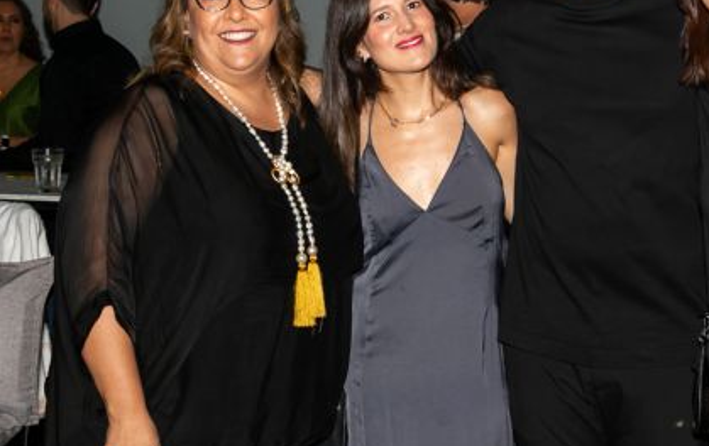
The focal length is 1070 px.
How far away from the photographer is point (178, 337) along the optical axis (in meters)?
2.13

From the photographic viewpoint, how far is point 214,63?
2.29 meters

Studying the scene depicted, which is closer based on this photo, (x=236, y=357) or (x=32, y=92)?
(x=236, y=357)

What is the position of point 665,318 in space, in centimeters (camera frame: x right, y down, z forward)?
(68, 21, 231)

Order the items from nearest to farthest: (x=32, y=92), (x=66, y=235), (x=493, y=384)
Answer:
(x=66, y=235), (x=493, y=384), (x=32, y=92)

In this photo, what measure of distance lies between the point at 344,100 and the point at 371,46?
0.14m

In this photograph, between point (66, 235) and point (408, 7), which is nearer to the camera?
point (66, 235)

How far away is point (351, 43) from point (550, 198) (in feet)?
1.99

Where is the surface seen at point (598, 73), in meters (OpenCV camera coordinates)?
(0.55, -0.34, 2.38)

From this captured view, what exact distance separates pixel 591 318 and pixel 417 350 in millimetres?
414

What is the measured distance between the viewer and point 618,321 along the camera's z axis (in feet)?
7.61

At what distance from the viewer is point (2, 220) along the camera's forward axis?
130 inches

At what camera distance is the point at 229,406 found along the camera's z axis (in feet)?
7.12

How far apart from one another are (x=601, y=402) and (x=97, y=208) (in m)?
1.17

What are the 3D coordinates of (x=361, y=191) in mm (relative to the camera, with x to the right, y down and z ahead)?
(17, -74, 2513)

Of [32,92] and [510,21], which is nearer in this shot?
[510,21]

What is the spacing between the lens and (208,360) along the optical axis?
2.15 meters

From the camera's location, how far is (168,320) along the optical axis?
2138 mm

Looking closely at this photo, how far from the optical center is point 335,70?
8.41 feet

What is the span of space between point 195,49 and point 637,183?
1.00 m

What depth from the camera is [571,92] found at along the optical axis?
2399mm

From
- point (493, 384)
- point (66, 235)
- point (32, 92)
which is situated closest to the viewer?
point (66, 235)

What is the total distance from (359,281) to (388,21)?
614mm
